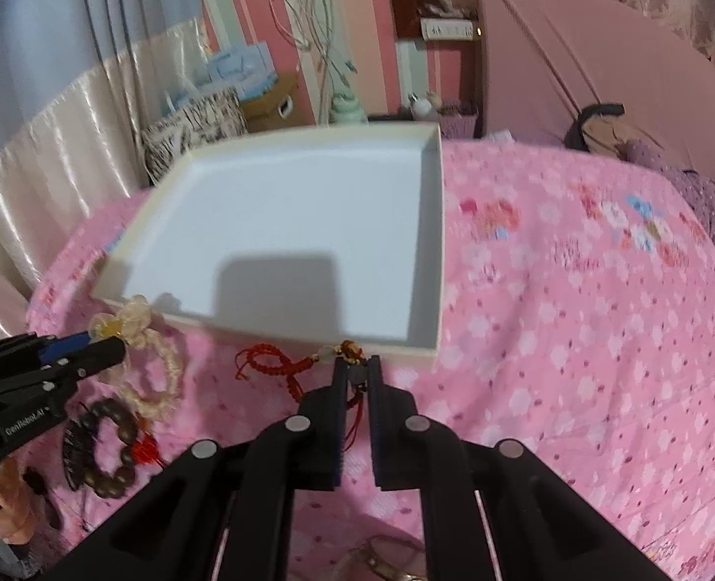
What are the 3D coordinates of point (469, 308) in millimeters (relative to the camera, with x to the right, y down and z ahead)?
(77, 12, 201)

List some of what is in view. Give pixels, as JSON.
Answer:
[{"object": "red cord charm", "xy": [275, 365]}]

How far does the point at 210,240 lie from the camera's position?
27.7 centimetres

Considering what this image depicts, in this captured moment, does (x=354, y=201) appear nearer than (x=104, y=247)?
Yes

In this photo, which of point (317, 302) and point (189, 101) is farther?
point (189, 101)

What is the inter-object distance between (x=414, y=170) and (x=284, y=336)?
8.27 inches

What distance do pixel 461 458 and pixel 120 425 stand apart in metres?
0.248

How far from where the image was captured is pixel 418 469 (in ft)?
0.213

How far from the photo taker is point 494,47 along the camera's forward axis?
527mm

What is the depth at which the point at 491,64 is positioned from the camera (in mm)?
564

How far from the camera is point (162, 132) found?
48.8 centimetres

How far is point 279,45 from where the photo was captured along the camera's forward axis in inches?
26.34

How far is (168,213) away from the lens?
318 mm

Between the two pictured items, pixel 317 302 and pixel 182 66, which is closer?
pixel 317 302

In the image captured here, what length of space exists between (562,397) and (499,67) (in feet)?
2.613

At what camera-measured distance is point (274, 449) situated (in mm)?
65

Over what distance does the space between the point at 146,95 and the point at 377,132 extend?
2.024 feet

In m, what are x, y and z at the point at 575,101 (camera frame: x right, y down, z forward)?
(0.626, -0.535, 0.575)
